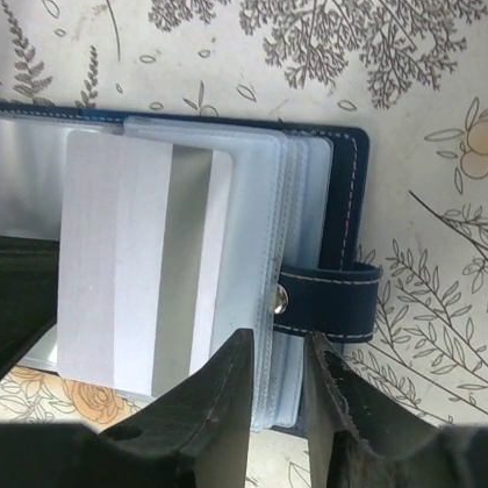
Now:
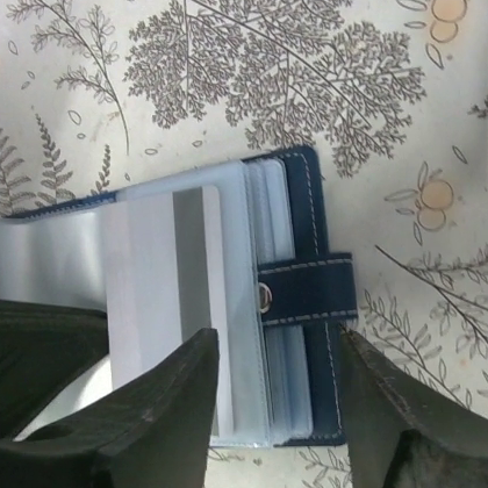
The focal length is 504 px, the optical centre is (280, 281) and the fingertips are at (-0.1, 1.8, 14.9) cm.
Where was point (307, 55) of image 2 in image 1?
out of view
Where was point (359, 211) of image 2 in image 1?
[394, 150]
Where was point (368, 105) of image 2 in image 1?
[416, 20]
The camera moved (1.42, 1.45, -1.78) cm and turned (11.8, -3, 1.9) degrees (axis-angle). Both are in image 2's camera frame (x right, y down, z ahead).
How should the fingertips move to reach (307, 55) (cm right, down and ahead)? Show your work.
Same point in image 1: out of view, so can't triangulate
Depth by eye ≈ 17.6 cm
Right of the camera = (x - centre x) × depth / focal length = (307 - 280) × 17.6 / 504 = 0.9 cm
Down from the camera = (y - centre y) × depth / focal length = (55 - 281) × 17.6 / 504 = -7.9 cm
Offset = (right, down, depth) - fingertips = (0.9, -7.9, 17.6) - (-0.1, 1.8, 14.9) = (1.0, -9.7, 2.7) cm
If I closed now, would that point be between the fingertips? no
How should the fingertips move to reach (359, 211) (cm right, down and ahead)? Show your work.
Same point in image 1: (394, 150)
Lens distortion: small
Corrected for the turn = (394, 150) rotated by (-11.8, 3, -1.9) degrees = (415, 252)
Parallax in x = 415 - 359 = 56 px
Pixels from centre = 415 - 280 = 135 px
Depth = (focal length × move right - pixels from centre × move ahead) / parallax = (504 × 1.42 - 135 × (-1.78)) / 56 = (715.68 - (-240.3)) / 56 = 955.98 / 56 = 17.1 cm
Right of the camera = (x - centre x) × depth / focal length = (359 - 280) × 17.1 / 504 = 2.7 cm
Down from the camera = (y - centre y) × depth / focal length = (211 - 281) × 17.1 / 504 = -2.4 cm
Offset = (right, down, depth) - fingertips = (2.7, -2.4, 17.1) - (-0.1, 1.8, 14.9) = (2.8, -4.2, 2.2) cm
If I closed now, would that point be between the fingertips? no
